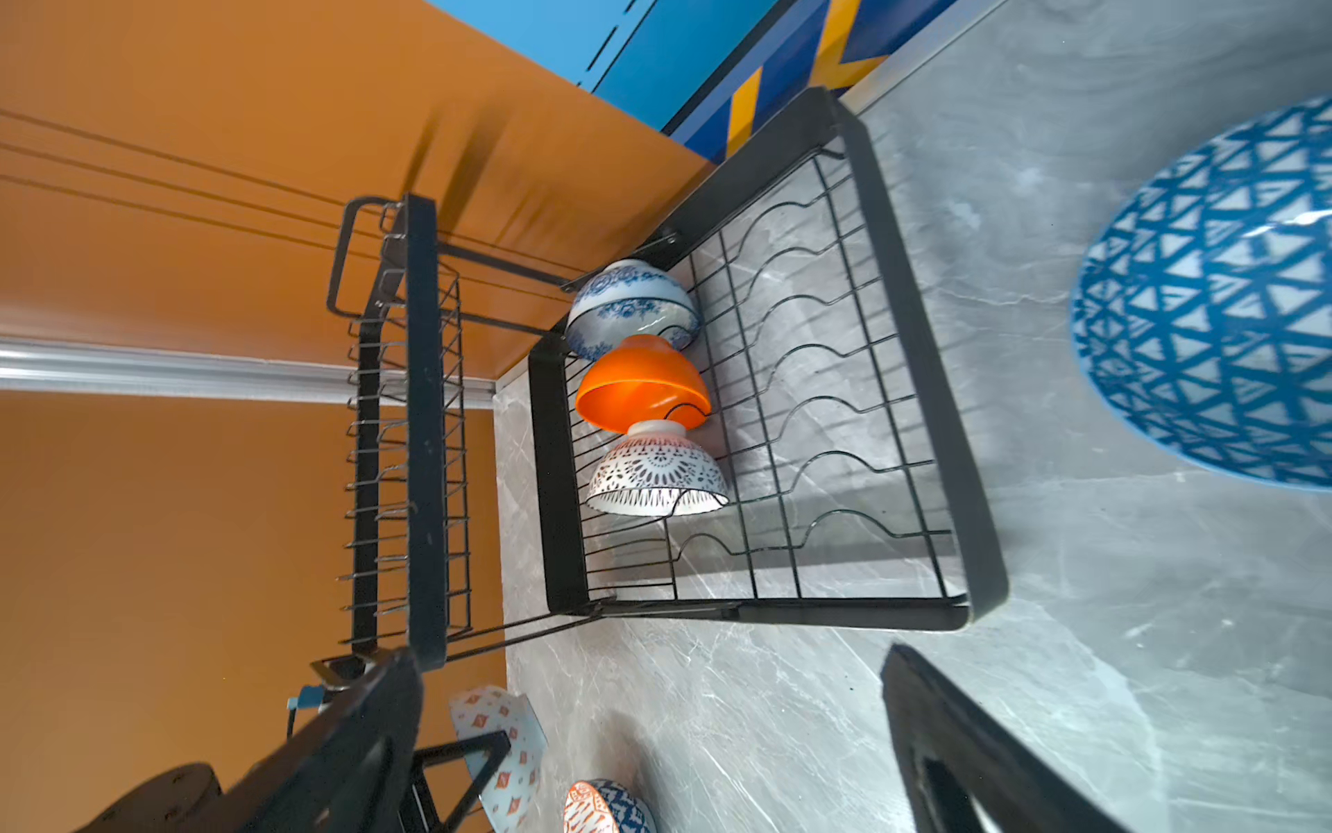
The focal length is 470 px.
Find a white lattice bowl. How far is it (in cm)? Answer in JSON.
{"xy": [659, 475], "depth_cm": 32.5}
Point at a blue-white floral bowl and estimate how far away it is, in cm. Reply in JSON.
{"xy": [631, 302], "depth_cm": 37.7}
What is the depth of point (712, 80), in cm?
33.7
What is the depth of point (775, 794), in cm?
35.1
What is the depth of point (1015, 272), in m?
0.253
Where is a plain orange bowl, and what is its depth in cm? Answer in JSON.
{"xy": [640, 383], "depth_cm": 38.9}
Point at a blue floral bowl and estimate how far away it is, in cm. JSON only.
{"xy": [1204, 284], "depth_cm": 19.3}
